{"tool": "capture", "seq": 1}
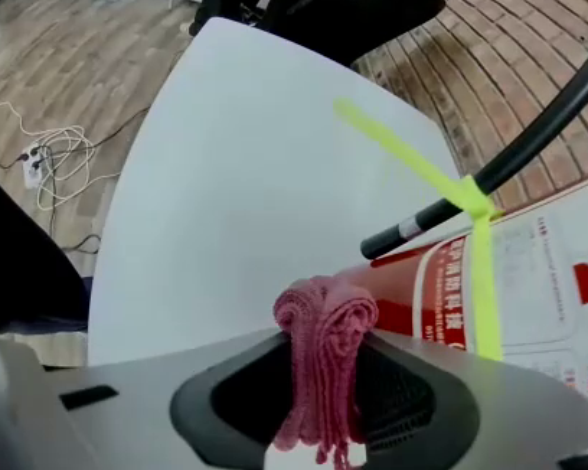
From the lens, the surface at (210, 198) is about 19.2 cm away.
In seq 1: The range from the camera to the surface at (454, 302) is 7.4 cm.
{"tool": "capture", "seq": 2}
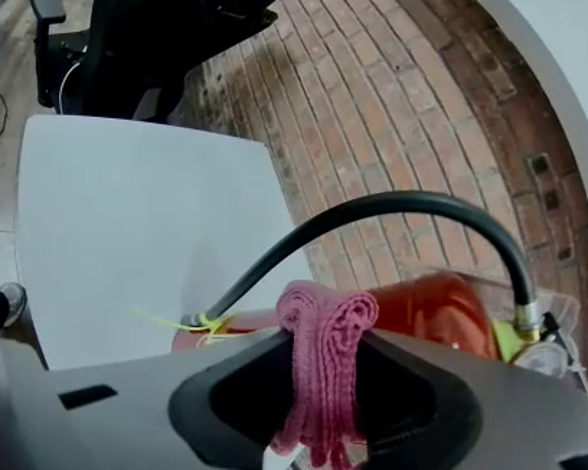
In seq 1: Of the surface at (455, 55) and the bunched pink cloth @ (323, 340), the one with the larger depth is the surface at (455, 55).
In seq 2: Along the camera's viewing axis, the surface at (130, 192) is 35.3 cm out.
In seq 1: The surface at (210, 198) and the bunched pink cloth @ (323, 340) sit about 15.7 cm from each other.
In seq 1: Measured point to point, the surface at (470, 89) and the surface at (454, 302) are 65.1 cm apart.
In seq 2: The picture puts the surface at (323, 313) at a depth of 9.0 cm.
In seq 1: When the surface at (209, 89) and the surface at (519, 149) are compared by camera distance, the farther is the surface at (209, 89).
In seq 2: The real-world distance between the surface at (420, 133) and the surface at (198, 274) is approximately 55.2 cm.
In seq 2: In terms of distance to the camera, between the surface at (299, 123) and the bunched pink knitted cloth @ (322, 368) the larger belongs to the surface at (299, 123).
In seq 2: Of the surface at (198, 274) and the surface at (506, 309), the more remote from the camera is the surface at (198, 274).
